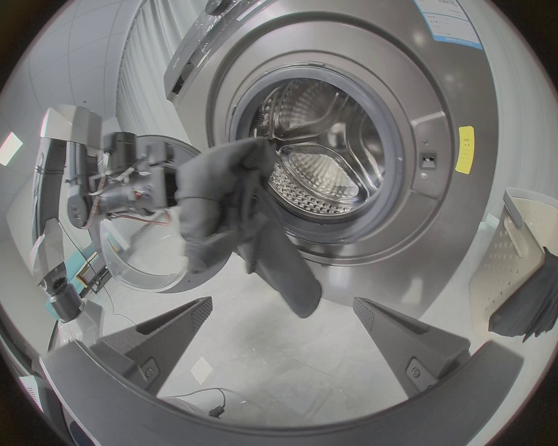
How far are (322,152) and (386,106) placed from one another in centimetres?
38.4

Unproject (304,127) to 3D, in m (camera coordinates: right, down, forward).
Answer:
(0.085, -0.330, 0.471)

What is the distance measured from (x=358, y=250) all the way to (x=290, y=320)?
0.387 meters

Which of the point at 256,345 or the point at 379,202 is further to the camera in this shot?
the point at 256,345

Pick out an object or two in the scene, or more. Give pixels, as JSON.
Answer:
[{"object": "garment", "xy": [243, 202]}]

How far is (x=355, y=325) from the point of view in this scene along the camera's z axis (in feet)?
1.297

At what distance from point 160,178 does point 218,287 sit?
0.747 metres

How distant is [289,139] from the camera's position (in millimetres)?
529

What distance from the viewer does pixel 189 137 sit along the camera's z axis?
35.0cm

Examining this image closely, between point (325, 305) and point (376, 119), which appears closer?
point (376, 119)

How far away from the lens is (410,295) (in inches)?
10.22

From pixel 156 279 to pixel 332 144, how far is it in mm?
699

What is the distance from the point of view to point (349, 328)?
0.396 metres

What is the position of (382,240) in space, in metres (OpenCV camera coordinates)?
(0.182, 0.032, 0.236)

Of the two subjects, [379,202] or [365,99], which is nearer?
[365,99]

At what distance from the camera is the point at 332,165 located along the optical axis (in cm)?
50.7

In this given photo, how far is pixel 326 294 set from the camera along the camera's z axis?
0.460 meters

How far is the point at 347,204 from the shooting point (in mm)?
559
